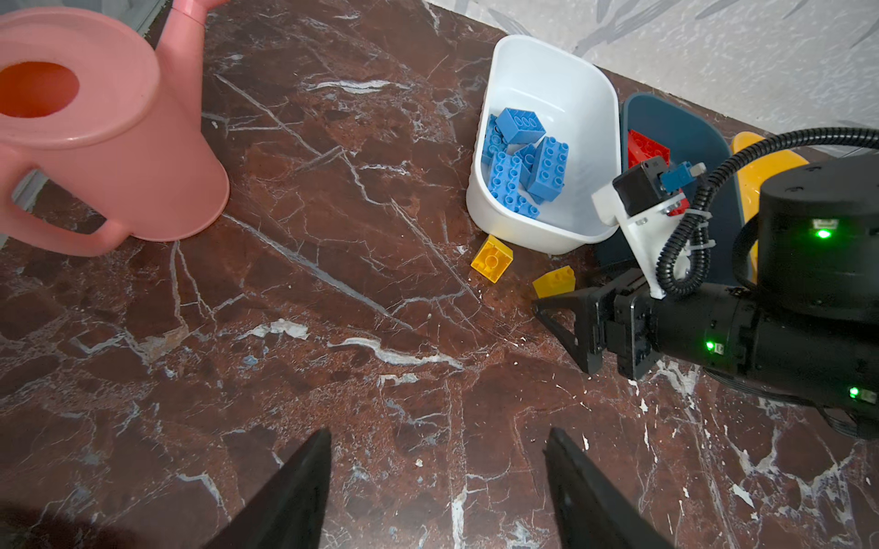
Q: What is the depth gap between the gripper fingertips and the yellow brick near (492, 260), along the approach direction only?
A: ~231 millimetres
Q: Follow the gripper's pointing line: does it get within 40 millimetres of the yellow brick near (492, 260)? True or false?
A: false
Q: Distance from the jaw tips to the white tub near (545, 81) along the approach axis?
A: ~405 millimetres
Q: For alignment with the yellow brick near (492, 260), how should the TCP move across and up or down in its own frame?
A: right: 59 millimetres and down: 46 millimetres
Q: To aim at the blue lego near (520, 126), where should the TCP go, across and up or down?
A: right: 98 millimetres and up: 68 millimetres
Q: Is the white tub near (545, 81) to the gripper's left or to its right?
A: right
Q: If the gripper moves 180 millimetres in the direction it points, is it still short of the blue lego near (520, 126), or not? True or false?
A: true
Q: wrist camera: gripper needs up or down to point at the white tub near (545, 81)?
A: up
